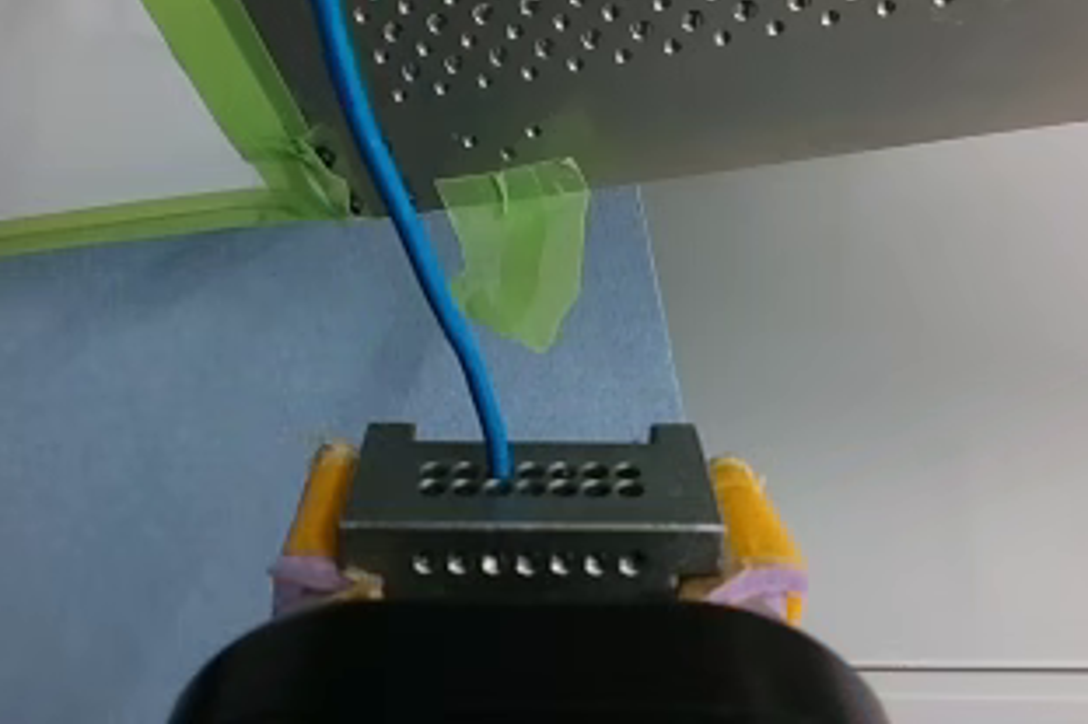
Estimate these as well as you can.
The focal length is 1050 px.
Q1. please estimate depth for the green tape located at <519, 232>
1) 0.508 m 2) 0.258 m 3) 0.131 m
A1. 1)

